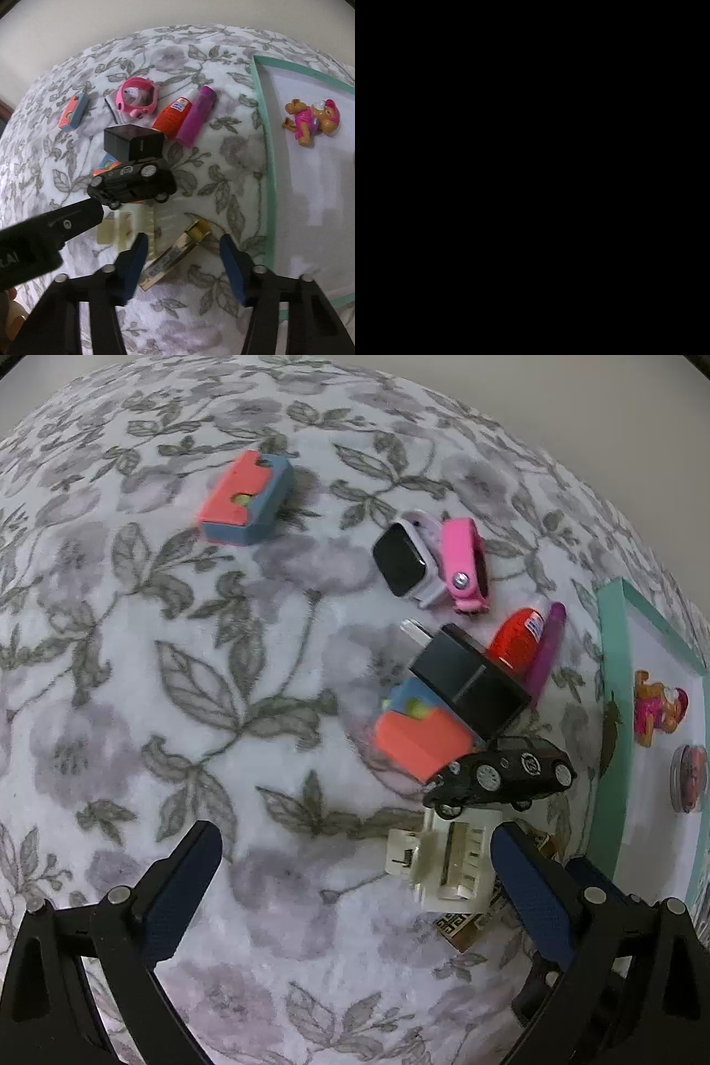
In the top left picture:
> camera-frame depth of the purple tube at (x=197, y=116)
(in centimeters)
17.1 centimeters
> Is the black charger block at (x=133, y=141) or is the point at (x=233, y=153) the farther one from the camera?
the point at (x=233, y=153)
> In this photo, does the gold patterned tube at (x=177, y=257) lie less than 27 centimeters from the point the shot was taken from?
yes
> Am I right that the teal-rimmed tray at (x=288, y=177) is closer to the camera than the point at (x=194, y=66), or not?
yes
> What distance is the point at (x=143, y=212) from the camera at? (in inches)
5.8 inches
